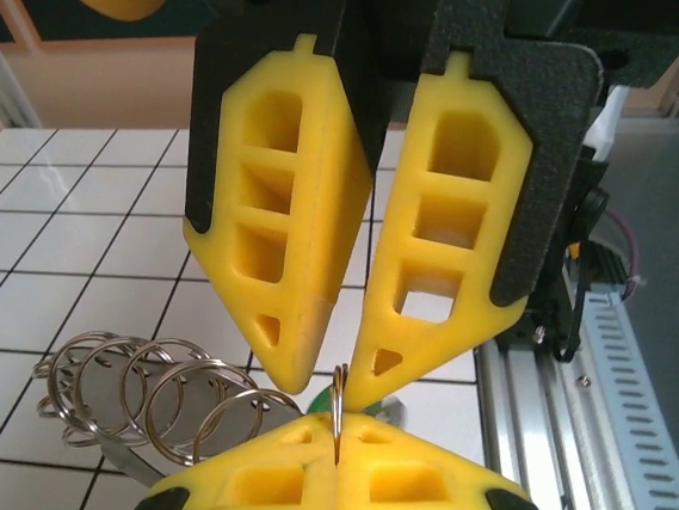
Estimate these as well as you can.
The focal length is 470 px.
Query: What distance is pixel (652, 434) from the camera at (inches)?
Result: 14.2 inches
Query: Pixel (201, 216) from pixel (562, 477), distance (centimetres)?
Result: 36.3 centimetres
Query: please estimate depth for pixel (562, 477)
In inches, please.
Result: 13.6 inches
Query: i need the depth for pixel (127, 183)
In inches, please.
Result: 24.4 inches
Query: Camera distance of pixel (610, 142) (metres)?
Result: 0.358 metres
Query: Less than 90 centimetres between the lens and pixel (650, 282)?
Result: yes
